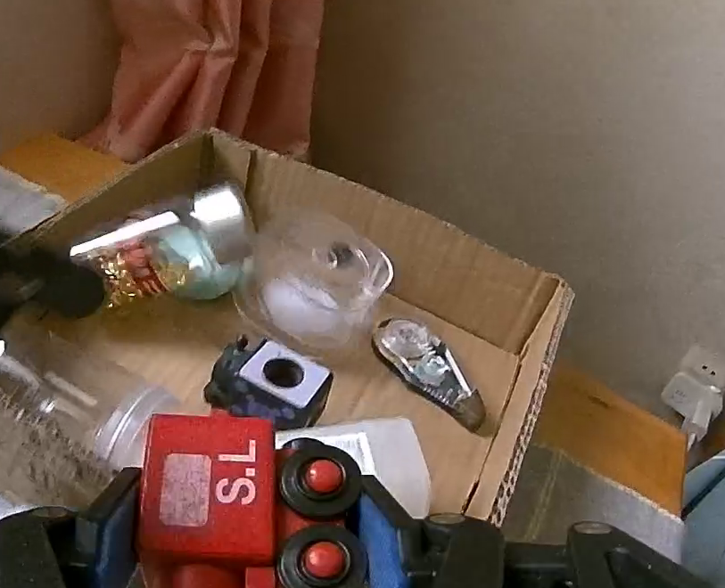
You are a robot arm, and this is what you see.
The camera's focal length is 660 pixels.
<question>What is the depth value of the spot at (23, 49)? No need to be exact.</question>
<answer>63 cm</answer>
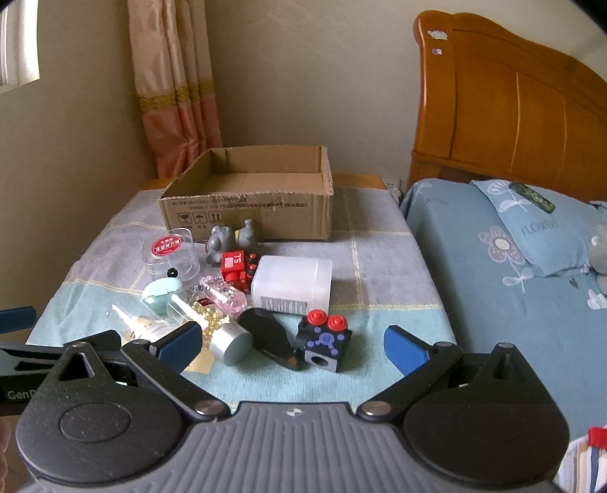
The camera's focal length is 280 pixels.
<question>What is the depth value of the spot at (518, 273)? No need to be exact.</question>
<answer>49 cm</answer>
